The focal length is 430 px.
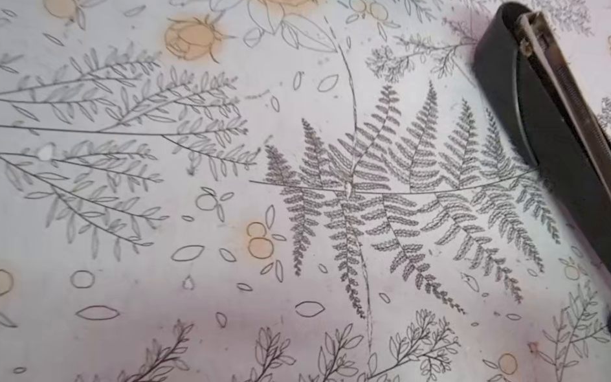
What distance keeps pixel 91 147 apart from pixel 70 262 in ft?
0.13

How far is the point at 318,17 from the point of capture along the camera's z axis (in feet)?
0.69

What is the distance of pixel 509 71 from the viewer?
198 mm

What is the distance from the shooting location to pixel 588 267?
18.6 cm

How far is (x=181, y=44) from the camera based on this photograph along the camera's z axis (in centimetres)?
18.8

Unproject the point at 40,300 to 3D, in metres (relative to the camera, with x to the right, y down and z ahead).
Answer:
(-0.079, 0.032, 0.138)

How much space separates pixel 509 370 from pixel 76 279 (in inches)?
6.22

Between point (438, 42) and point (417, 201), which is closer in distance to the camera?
point (417, 201)

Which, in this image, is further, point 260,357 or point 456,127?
point 456,127

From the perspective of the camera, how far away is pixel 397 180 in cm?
18.3

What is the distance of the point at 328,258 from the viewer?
0.16 meters

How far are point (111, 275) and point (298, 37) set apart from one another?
119 millimetres

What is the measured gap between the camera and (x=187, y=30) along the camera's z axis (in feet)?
0.63

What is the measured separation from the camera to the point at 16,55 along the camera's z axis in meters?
0.17

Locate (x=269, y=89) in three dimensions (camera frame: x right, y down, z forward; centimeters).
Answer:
(-1.3, -3.7, 18.8)

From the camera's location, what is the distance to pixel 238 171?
0.17 meters

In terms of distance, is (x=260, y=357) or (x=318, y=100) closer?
(x=260, y=357)

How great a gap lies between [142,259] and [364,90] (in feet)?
0.37

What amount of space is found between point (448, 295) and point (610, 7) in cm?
21.9

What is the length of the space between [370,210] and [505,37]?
0.319ft

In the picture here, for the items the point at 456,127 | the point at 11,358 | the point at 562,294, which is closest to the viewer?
the point at 11,358

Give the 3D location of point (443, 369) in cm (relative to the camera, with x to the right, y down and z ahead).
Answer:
(5.3, 6.3, 15.3)

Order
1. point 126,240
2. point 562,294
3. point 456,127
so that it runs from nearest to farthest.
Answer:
point 126,240 < point 562,294 < point 456,127
